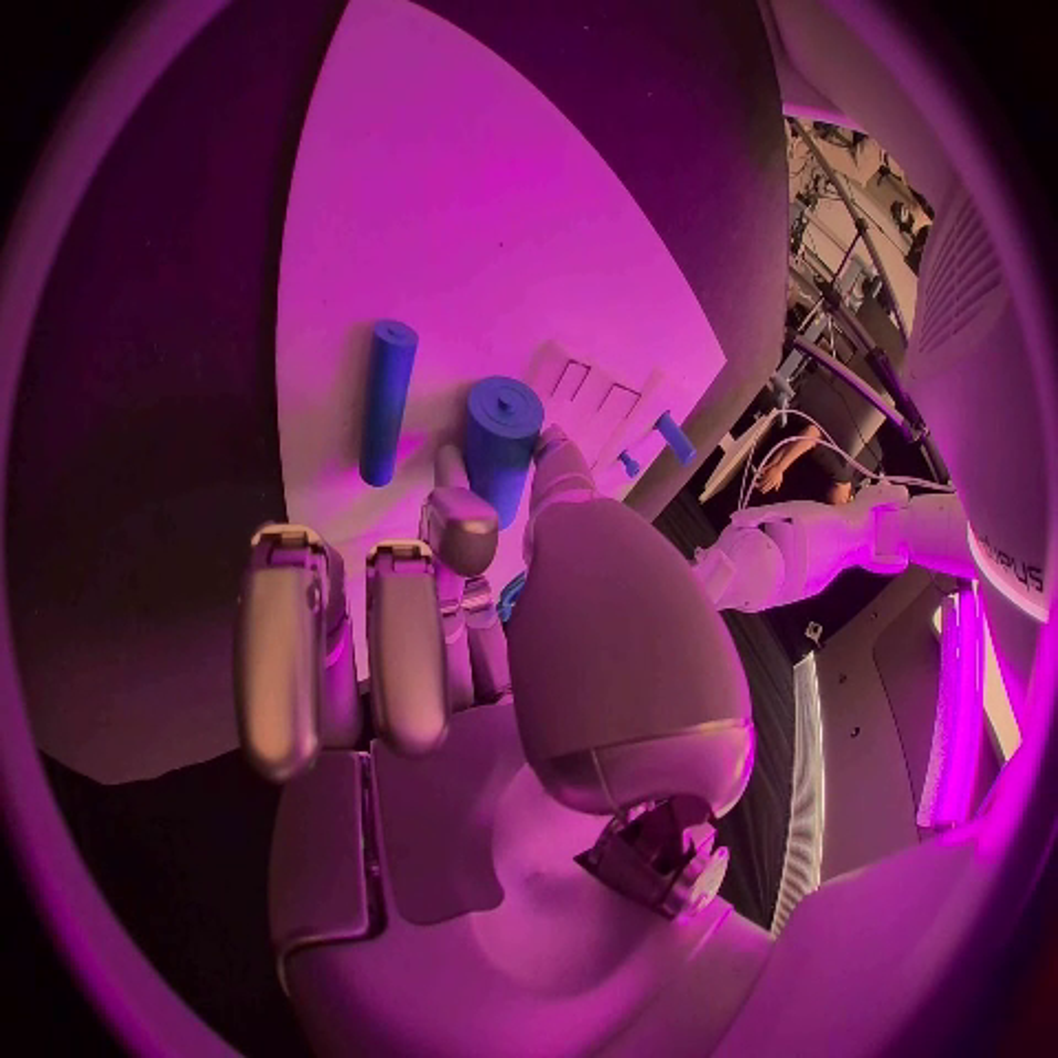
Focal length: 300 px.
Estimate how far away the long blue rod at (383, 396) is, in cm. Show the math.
Actual size ≈ 4.8 cm
Edges: (368, 483), (397, 322)
Size in the image = √((397 - 368)² + (483 - 322)²) = 164 px
Distance = focal length · actual size / size in the image = 300 · 4.8 / 164 = 8.8 cm
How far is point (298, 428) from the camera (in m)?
0.083
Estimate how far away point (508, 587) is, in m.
0.344
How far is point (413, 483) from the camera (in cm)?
13.9
